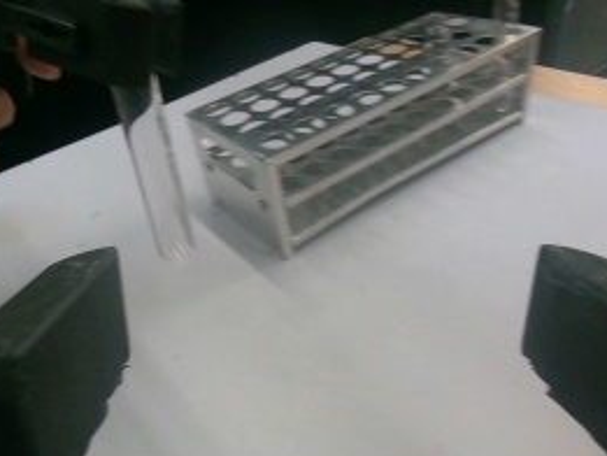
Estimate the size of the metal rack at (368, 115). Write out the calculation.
True size ≈ 25.8 cm
Edges: (211, 193), (531, 67)
Size in the image = √((531 - 211)² + (193 - 67)²) = 344 px
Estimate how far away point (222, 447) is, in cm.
23.5
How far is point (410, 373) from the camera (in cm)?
24.9
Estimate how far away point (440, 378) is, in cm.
24.4
